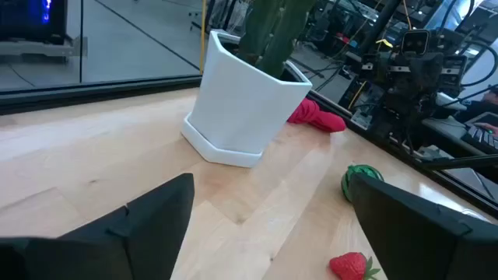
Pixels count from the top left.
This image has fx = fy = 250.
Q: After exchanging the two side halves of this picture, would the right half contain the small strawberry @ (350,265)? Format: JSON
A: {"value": "no"}
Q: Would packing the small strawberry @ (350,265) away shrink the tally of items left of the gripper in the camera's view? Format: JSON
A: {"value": "no"}
